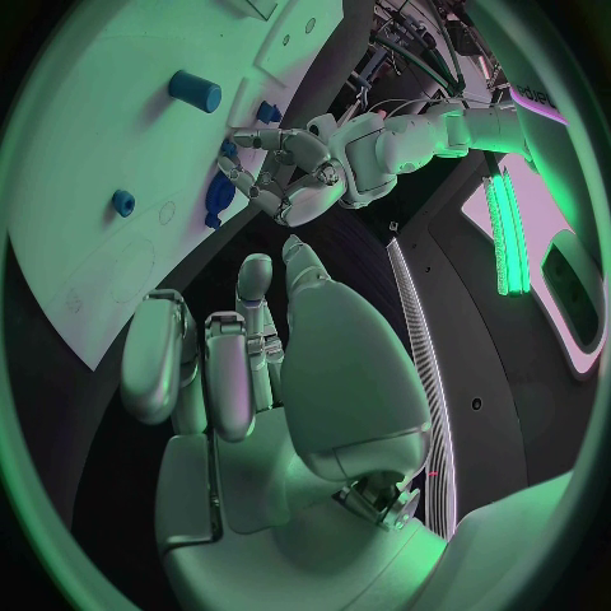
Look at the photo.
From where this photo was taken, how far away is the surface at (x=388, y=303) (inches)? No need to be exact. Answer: Approximately 75 inches.
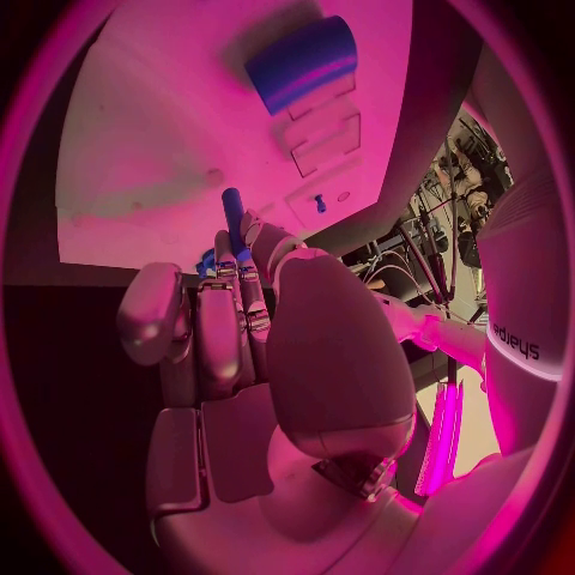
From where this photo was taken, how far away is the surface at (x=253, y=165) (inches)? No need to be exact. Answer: Approximately 6 inches.
